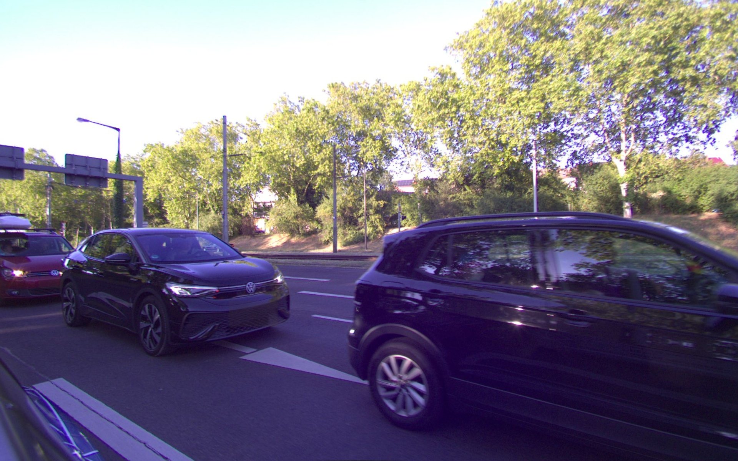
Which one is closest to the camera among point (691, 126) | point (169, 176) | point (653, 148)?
point (691, 126)

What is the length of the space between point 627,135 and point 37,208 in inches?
3789

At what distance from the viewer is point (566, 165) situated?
39574 mm

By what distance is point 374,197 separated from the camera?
54.2m

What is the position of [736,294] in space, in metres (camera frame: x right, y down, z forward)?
(1.74, 0.30, 1.79)

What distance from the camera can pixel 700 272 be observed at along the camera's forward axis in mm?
2440

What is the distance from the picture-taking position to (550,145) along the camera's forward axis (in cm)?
3740

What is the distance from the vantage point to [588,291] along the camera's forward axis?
2940 mm

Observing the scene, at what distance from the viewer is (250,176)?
4891 cm

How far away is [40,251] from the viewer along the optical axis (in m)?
9.92

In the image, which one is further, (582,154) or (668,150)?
(582,154)

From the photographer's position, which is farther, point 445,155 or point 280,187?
point 280,187

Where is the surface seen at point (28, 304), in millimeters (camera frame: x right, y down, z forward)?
(-6985, 1536, 8001)

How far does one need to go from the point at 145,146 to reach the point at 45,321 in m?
71.3

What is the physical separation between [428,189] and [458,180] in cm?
576

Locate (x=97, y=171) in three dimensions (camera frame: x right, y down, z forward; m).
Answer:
(-18.74, -3.98, 27.08)

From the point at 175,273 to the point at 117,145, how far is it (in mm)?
31524

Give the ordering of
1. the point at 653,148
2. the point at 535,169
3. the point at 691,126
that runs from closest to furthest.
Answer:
the point at 691,126, the point at 653,148, the point at 535,169

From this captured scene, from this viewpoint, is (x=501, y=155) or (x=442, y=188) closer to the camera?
(x=501, y=155)

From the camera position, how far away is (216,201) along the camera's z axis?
68.6 meters

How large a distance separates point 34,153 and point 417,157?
81.4 metres

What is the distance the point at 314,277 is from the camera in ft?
45.5

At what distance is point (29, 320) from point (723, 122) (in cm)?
4726
